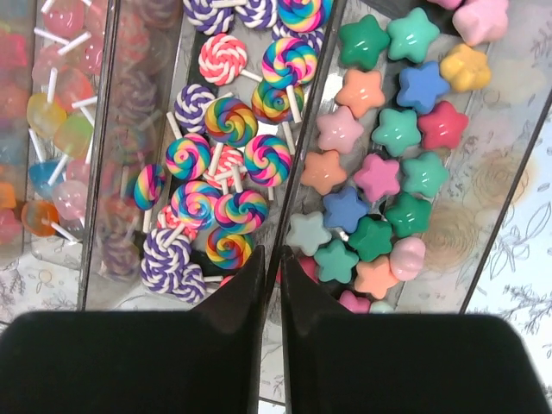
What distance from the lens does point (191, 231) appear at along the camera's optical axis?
18.8 cm

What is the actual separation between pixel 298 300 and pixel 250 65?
0.438 feet

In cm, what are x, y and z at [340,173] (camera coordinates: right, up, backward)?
(3.2, 1.8, -16.8)

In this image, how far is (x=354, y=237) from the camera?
17.5cm

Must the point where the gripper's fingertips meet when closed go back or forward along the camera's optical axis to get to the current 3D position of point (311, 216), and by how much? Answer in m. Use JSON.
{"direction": "forward", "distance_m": 0.026}

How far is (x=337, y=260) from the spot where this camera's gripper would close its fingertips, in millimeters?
45

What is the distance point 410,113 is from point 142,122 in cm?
13.1

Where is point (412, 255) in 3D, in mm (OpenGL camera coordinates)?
(69, -23, -170)

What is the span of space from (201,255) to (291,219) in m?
0.060

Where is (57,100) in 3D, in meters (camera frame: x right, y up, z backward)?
(-0.119, 0.060, -0.183)

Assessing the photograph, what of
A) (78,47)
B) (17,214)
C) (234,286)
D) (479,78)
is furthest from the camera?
(17,214)

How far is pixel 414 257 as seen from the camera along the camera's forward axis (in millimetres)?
170

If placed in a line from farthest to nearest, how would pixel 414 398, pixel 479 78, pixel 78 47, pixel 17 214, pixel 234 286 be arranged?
pixel 17 214, pixel 78 47, pixel 479 78, pixel 234 286, pixel 414 398

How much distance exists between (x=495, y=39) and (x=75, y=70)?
210mm

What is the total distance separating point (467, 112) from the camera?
174mm

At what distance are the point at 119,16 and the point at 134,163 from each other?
0.064 meters

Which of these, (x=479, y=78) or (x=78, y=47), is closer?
(x=479, y=78)

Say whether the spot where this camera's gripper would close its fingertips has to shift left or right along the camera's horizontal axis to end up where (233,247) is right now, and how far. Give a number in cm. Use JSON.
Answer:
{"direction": "left", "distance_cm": 2.2}

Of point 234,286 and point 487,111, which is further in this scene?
point 487,111

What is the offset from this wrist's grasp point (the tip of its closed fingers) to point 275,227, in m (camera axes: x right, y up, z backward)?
(0.001, 0.010, -0.042)

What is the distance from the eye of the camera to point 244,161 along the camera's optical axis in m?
0.175

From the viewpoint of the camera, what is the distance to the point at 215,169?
7.06 inches

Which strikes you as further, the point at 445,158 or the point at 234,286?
the point at 445,158

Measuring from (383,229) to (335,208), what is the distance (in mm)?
26

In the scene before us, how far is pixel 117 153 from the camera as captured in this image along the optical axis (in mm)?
154

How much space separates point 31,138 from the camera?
0.634 feet

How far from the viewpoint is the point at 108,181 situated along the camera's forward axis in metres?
0.153
